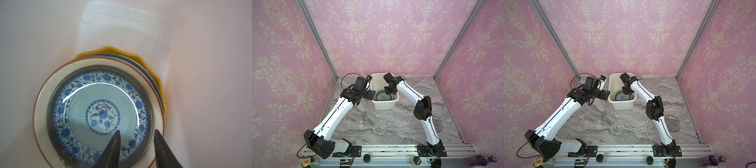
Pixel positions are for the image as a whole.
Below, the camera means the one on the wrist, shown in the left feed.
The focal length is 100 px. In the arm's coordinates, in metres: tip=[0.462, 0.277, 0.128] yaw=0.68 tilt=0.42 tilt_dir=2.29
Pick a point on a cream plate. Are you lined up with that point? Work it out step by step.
Cream plate: at (42, 108)
Where the gripper would land: (136, 114)
Offset right in the image ~ -0.129 m
Offset up in the image ~ 0.013 m
Image right, in the arm's axes = (cos(yaw), sin(yaw)) = (cos(0.68), sin(0.68)) = (0.778, 0.629)
Image up, in the arm's axes = (-sin(yaw), cos(yaw)) = (-0.629, 0.778)
Move = offset right * image right + offset up * image up = -0.129 * (0.778, 0.629) + 0.013 * (-0.629, 0.778) = (-0.109, -0.071) m
New position = tip + move = (0.462, 0.277) + (-0.109, -0.071) = (0.353, 0.206) m
Distance to move = sqrt((-0.109)**2 + (-0.071)**2) = 0.130 m
Lined up (within 0.02 m)? 0.130 >= 0.02, so no
